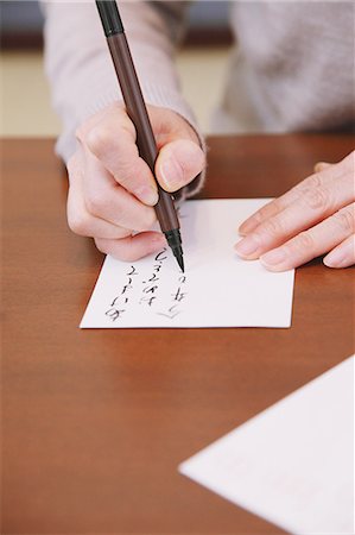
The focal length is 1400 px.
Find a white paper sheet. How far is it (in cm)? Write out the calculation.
Pixel: (200, 282)
Edge pixels: (90, 301), (292, 270)
Size in pixels = sqrt((292 - 90)^2 + (301 - 270)^2) = 204 px
Real size ≈ 10.2 cm
Depth = focal length * real size / size in pixels = 1400 * 10.2 / 204 = 70.0 cm
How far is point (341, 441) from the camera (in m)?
0.584
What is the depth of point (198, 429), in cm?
60.0
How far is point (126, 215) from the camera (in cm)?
71.7
